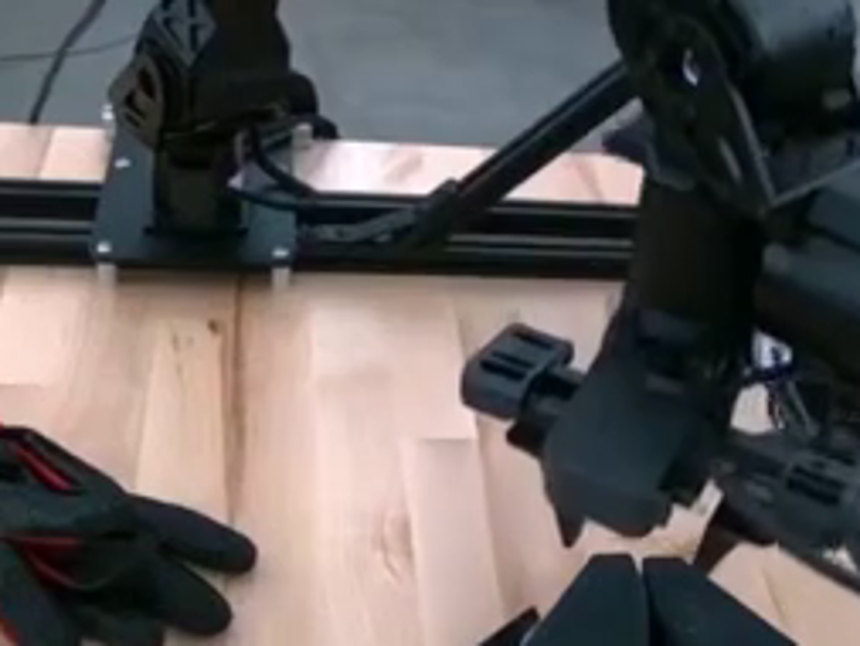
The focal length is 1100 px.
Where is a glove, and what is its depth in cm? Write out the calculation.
Pixel: (83, 549)
Edge pixels: (0, 627), (82, 462)
Size in the image = √((82 - 0)² + (627 - 462)²) = 184 px
Actual size ≈ 8.0 cm
Depth = focal length · actual size / size in the image = 1100 · 8.0 / 184 = 47.8 cm
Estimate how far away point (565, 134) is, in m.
0.706
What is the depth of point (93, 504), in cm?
47.2
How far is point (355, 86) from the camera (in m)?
2.887
